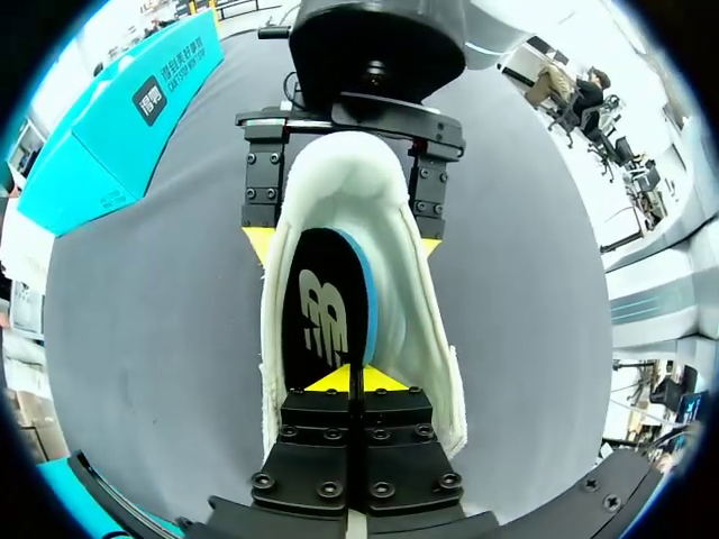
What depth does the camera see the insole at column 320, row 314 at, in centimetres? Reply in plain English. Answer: Its depth is about 11.4 cm.
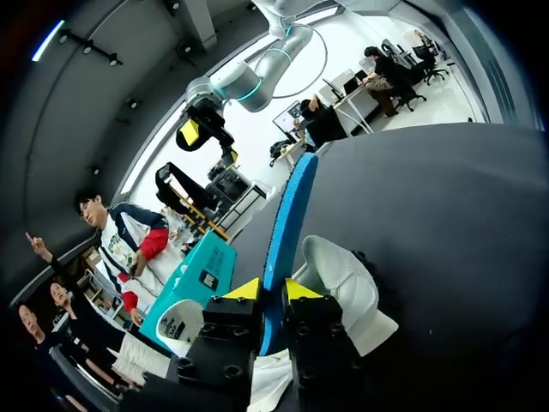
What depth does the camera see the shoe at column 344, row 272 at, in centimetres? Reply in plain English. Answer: Its depth is about 11.0 cm.
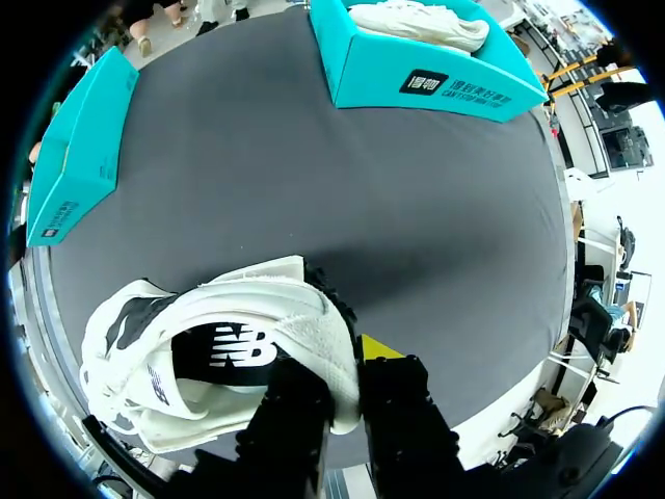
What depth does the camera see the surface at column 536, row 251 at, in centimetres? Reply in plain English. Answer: Its depth is about 35.0 cm.
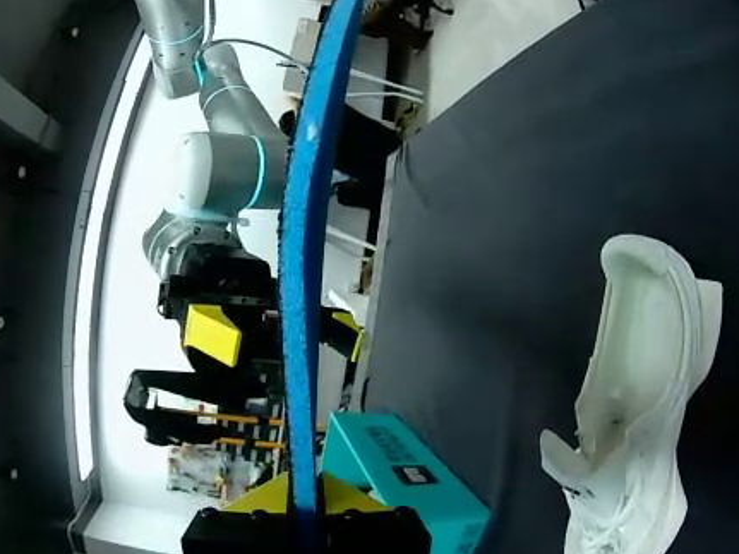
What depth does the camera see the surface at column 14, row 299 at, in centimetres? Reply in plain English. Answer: Its depth is about 197.5 cm.
